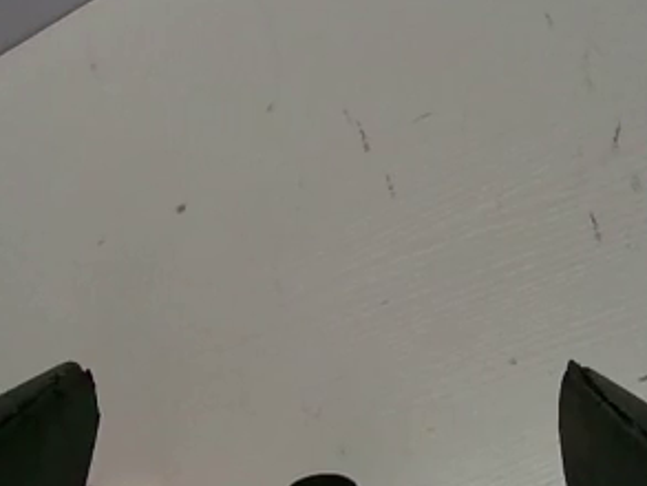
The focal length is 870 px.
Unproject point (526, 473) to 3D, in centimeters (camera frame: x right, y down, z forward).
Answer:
(7.7, 8.7, 31.9)

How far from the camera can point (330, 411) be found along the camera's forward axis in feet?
1.228

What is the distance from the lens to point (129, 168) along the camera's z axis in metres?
0.519

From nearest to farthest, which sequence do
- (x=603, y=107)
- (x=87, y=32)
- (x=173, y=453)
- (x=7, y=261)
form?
(x=603, y=107)
(x=173, y=453)
(x=7, y=261)
(x=87, y=32)

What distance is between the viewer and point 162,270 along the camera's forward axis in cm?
46.7

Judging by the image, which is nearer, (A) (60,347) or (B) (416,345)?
(B) (416,345)

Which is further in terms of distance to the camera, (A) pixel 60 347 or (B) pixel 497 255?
(A) pixel 60 347

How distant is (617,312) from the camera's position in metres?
0.331

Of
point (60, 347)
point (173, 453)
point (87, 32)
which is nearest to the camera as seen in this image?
point (173, 453)

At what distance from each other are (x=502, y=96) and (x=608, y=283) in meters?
0.114

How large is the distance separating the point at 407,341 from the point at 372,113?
13.0cm

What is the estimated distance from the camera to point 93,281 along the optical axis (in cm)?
48.9

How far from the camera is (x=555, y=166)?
0.376m

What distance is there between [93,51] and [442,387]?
0.367 metres

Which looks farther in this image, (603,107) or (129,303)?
(129,303)

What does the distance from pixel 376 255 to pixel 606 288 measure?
4.28 inches

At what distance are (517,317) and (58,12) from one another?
433 millimetres

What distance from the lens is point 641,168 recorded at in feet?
1.164

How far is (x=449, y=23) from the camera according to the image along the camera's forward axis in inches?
17.61

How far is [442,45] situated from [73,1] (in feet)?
1.005

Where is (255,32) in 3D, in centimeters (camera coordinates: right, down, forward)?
(-4.0, -12.4, 52.0)

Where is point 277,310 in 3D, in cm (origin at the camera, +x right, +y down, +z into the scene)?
(-2.2, 3.3, 41.5)

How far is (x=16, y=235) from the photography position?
0.545 meters
